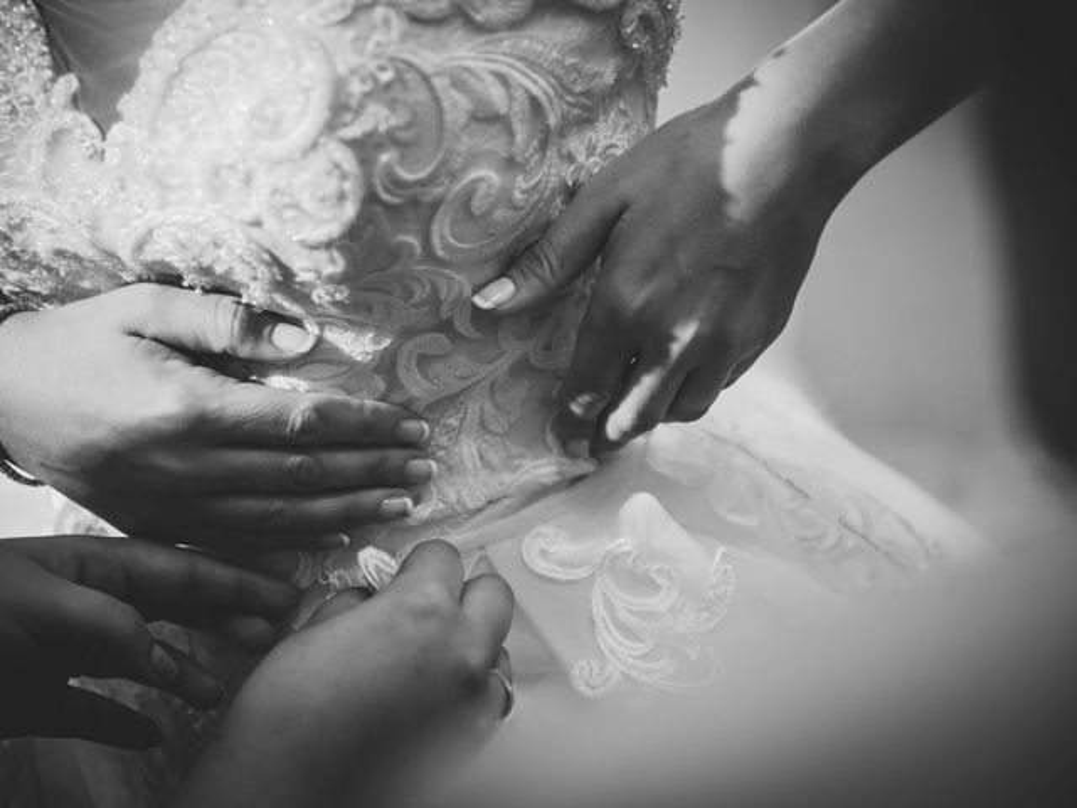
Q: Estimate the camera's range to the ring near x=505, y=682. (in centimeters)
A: 21.4 centimeters
